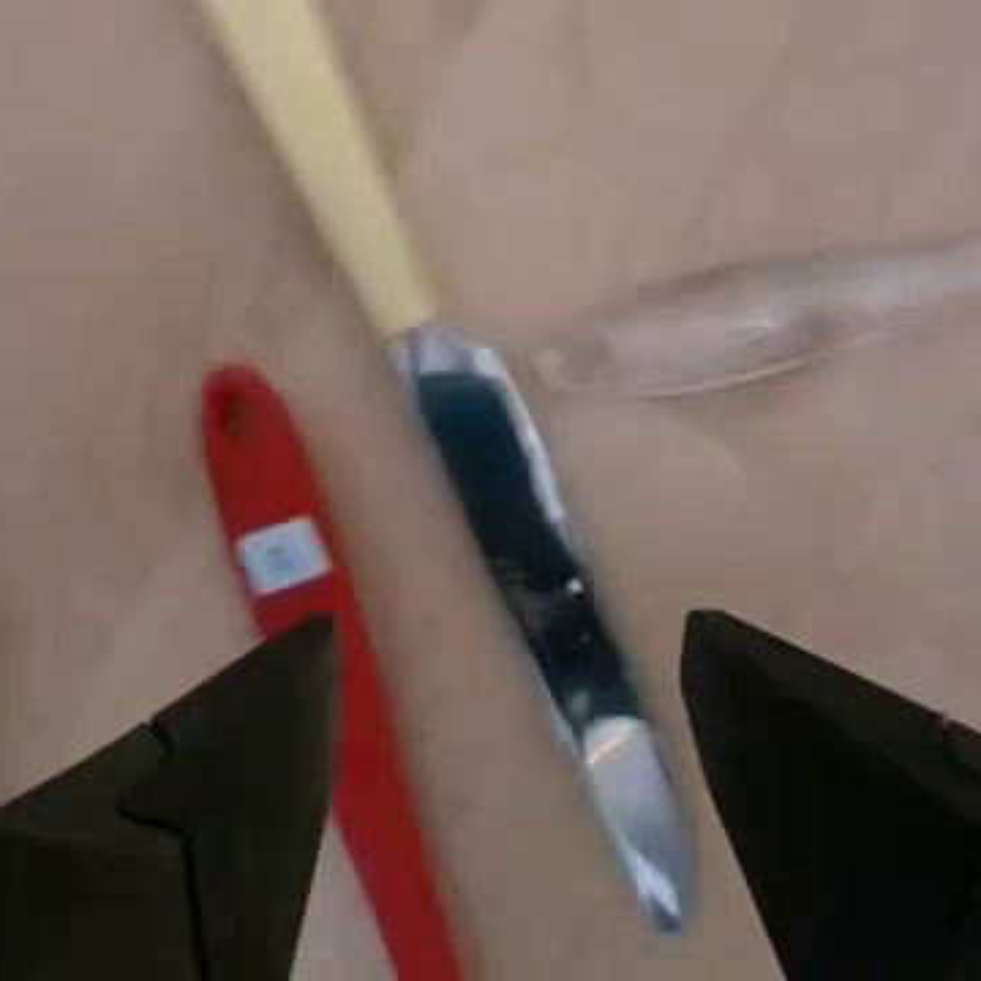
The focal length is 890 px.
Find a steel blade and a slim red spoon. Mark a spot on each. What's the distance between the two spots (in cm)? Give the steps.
Steel blade: pixel (486, 519), depth ≈ 14.7 cm
Slim red spoon: pixel (377, 775), depth ≈ 14.4 cm
Offset in the image plane ≈ 4.5 cm
Depth offset = 14.7 − 14.4 = 0.3 cm
Straight-line distance = √(offset in the image plane² + depth offset²) = √(4.5² + 0.3²) = 4.5 cm
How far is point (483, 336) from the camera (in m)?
0.15
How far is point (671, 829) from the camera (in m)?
0.15
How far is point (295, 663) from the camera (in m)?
0.09
